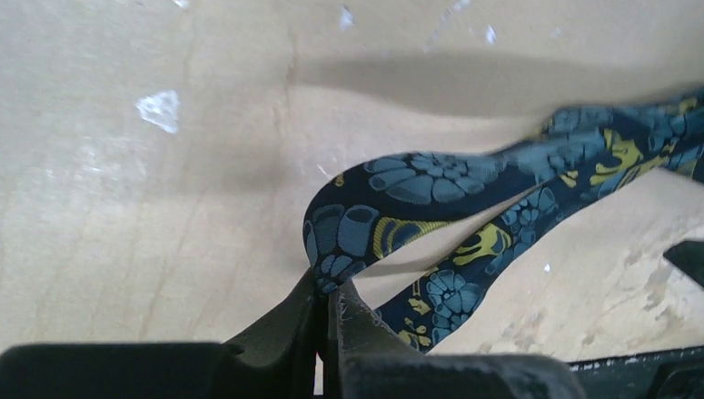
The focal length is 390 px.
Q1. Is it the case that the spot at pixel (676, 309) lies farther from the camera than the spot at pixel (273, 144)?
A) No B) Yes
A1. B)

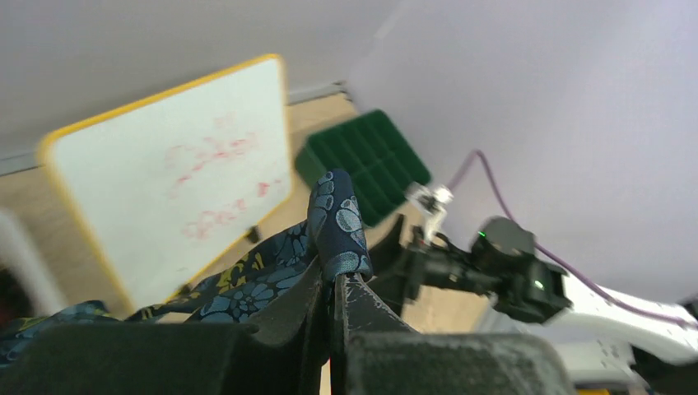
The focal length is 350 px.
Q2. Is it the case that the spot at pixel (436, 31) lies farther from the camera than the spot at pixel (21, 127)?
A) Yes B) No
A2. A)

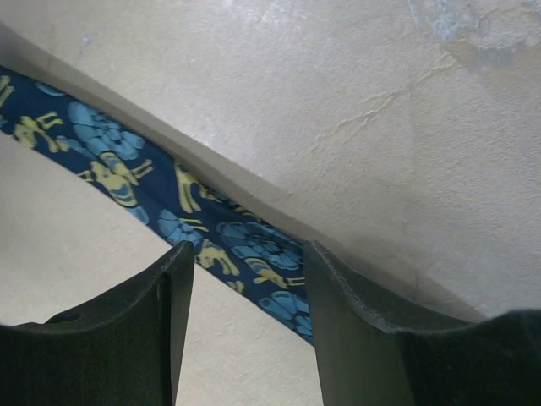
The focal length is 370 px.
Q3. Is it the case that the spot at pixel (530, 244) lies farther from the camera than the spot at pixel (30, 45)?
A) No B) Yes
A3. A)

